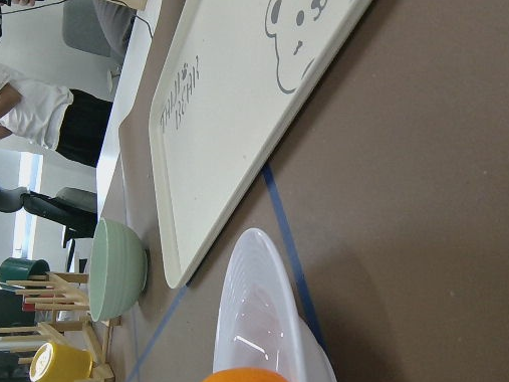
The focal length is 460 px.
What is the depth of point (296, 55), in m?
0.303
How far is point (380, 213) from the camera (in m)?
0.226
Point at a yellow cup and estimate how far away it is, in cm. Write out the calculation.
Pixel: (58, 365)
Edge pixels: (34, 358), (88, 376)
Size in pixels = √((88 − 34)² + (376 − 358)²) = 57 px
Real size ≈ 9.1 cm
Distance = focal length × real size ÷ size in pixels = 460 × 9.1 ÷ 57 = 73.4 cm
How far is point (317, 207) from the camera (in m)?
0.274
